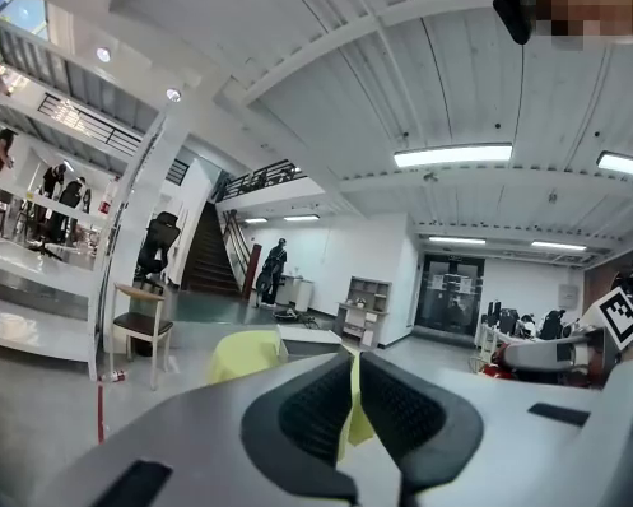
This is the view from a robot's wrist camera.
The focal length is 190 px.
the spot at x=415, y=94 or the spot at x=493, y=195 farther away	spot at x=493, y=195
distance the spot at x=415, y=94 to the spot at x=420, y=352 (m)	4.42
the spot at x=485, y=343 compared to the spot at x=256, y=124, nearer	spot at x=256, y=124
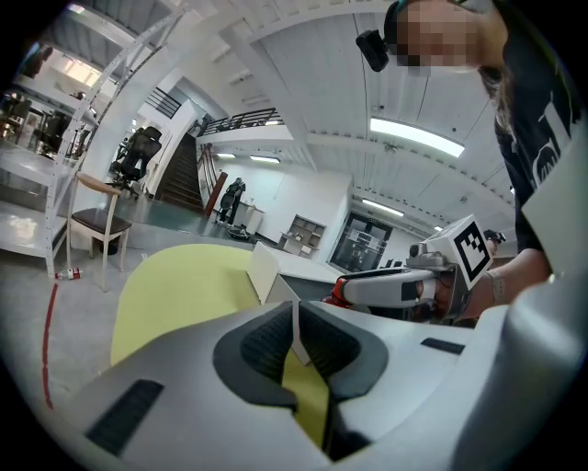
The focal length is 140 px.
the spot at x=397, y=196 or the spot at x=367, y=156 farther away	spot at x=397, y=196
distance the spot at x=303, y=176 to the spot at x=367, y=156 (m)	1.85
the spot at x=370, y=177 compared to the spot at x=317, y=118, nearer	spot at x=317, y=118
